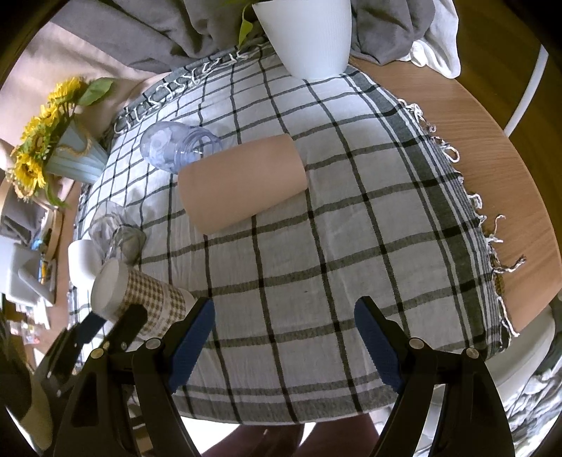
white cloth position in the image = (351, 246)
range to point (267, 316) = 18.8 centimetres
